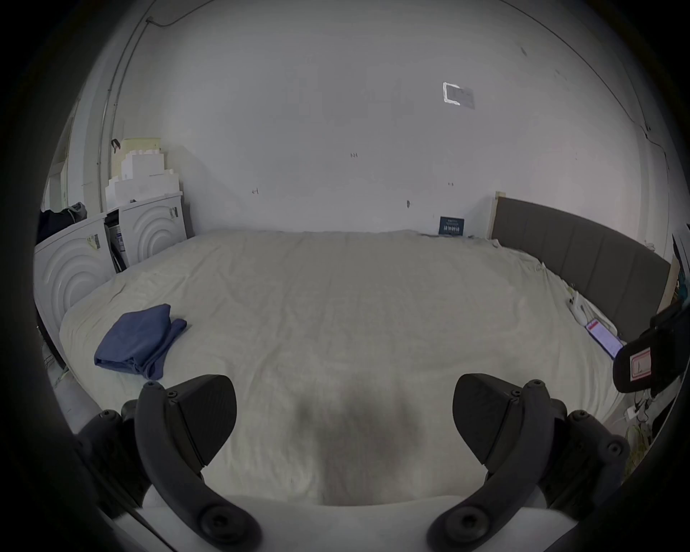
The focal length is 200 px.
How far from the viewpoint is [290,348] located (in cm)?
34.7

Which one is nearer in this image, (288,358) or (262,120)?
(288,358)

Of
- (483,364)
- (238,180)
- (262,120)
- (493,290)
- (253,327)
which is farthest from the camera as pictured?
(238,180)

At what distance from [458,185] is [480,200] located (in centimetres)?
18.8

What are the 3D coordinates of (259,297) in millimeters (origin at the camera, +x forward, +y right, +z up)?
(489, -219, -52)

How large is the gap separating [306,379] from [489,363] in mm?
330

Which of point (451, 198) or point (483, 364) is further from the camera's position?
point (451, 198)

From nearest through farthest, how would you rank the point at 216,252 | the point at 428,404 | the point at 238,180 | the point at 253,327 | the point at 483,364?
the point at 428,404
the point at 483,364
the point at 253,327
the point at 216,252
the point at 238,180

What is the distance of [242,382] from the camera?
0.267 m

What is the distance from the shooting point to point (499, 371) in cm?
27.7

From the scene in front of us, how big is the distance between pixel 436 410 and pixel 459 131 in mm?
1417

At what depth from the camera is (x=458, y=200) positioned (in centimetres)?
111.7

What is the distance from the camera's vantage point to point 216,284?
542 millimetres

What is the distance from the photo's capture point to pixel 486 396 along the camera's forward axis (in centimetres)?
5.8

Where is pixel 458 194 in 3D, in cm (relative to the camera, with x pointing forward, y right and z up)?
(110.3, 71.4, 52.0)

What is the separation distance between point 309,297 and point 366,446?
0.361 meters

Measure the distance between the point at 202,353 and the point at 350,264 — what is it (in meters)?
0.514

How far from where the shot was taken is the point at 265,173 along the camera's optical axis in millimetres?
1131

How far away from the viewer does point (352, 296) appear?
0.504 m

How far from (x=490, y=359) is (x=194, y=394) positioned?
0.433 m

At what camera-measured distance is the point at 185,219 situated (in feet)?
4.131

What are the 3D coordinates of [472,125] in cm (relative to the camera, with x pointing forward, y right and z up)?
(89.0, 80.0, 95.6)

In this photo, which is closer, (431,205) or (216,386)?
(216,386)
